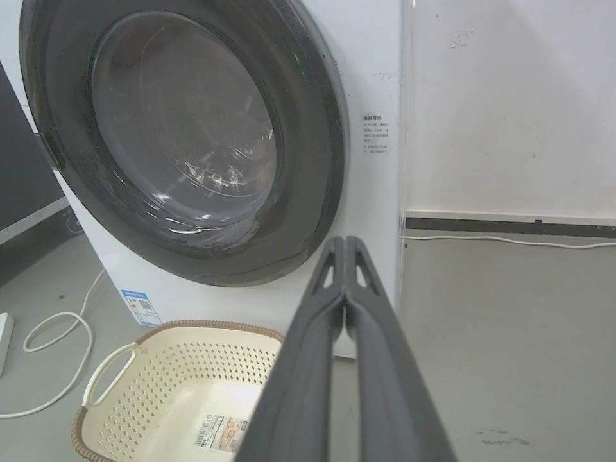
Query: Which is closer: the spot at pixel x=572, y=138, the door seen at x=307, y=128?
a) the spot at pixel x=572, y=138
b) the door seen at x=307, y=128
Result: b)
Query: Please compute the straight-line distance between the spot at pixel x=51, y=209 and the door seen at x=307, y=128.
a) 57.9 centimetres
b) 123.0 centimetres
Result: b)
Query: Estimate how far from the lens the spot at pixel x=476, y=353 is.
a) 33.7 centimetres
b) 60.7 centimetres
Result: b)
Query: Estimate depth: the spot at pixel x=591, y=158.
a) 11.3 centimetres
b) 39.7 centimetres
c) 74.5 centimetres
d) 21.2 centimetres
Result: c)
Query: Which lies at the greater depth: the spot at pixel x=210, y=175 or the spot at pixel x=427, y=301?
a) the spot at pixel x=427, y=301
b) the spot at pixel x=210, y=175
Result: a)
